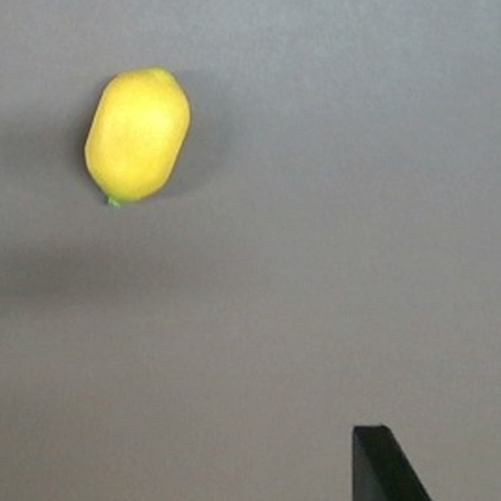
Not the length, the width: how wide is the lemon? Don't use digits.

Six centimetres.

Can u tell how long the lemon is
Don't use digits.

Nine centimetres.

